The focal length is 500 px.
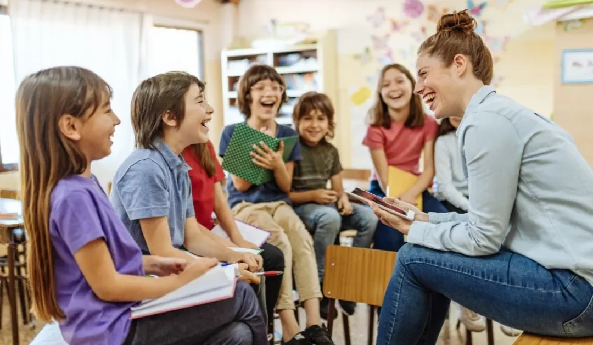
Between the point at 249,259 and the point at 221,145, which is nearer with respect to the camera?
the point at 249,259

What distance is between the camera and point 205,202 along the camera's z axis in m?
1.89

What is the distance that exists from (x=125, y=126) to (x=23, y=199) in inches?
125

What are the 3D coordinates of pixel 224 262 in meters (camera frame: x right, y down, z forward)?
(-0.23, 0.28, 1.60)

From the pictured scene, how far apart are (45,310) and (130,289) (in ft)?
0.59

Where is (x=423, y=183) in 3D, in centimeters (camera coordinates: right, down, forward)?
(62, 6, 248)

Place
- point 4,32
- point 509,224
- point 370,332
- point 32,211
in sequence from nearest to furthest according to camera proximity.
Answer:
point 32,211, point 509,224, point 370,332, point 4,32

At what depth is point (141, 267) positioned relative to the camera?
1.19 metres

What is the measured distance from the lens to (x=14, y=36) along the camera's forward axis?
336 cm

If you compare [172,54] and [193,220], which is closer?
[193,220]

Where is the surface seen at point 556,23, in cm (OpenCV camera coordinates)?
(154, -88, 298)

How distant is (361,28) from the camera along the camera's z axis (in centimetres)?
436

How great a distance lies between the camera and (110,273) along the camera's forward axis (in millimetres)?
1047

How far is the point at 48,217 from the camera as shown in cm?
104

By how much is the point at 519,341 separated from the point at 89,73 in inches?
45.5

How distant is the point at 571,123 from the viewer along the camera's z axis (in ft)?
9.86

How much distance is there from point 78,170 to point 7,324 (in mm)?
1940

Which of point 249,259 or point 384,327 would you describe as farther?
point 249,259

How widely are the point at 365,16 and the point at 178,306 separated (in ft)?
12.2

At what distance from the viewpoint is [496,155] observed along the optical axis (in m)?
1.14

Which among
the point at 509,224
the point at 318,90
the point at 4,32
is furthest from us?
the point at 318,90

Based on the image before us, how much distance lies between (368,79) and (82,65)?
7.51 ft

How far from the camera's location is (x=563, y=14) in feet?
9.52
